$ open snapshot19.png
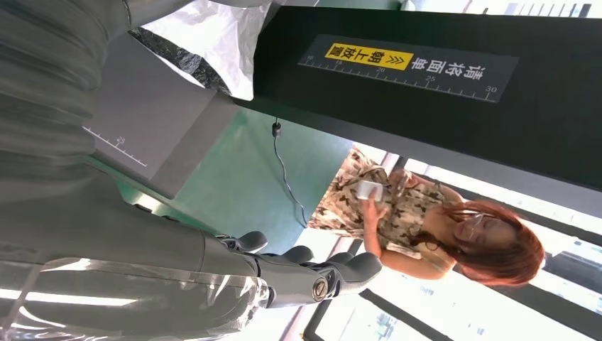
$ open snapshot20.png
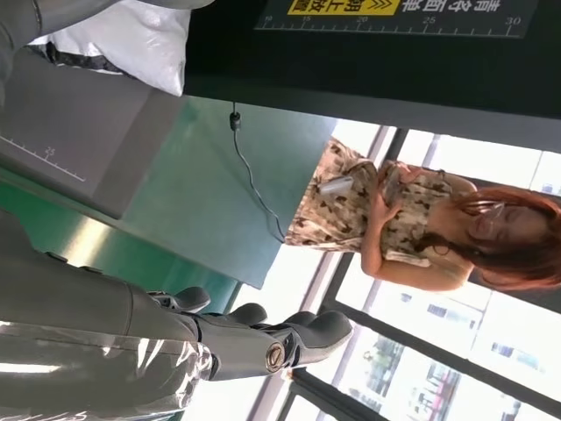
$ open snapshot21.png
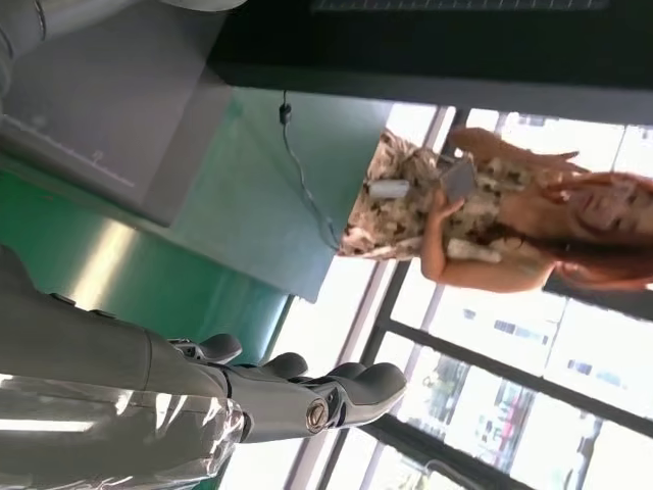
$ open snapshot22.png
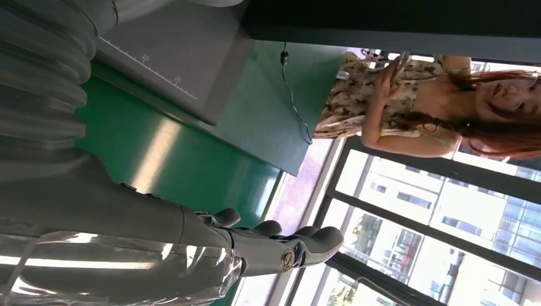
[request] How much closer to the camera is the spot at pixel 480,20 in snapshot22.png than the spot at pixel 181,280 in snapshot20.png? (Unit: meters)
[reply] 0.288 m
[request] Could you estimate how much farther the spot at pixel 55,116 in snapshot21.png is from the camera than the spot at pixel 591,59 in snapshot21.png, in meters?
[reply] Roughly 0.036 m
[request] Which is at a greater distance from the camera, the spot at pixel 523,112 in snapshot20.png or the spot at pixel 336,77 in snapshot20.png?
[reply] The spot at pixel 336,77 in snapshot20.png
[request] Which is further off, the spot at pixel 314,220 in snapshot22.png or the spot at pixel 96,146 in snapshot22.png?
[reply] The spot at pixel 314,220 in snapshot22.png
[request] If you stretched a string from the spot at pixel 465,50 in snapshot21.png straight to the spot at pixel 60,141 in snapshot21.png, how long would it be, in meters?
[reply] Roughly 0.246 m
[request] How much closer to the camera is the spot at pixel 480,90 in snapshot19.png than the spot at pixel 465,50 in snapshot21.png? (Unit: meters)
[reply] 0.039 m
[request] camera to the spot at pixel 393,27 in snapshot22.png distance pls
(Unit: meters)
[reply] Roughly 0.251 m
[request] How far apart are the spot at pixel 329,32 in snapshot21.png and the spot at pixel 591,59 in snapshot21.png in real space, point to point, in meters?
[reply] Roughly 0.153 m
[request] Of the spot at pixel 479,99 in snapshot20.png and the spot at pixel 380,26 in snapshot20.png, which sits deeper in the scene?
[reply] The spot at pixel 380,26 in snapshot20.png
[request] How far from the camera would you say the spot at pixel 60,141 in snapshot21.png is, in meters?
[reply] Roughly 0.261 m
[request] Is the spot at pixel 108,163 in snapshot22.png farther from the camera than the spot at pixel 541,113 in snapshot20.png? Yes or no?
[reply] Yes
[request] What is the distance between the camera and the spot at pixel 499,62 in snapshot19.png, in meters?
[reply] Roughly 0.212 m
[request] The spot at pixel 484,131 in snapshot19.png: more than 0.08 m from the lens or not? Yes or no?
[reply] Yes
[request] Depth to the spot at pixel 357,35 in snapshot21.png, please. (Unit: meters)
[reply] Roughly 0.283 m
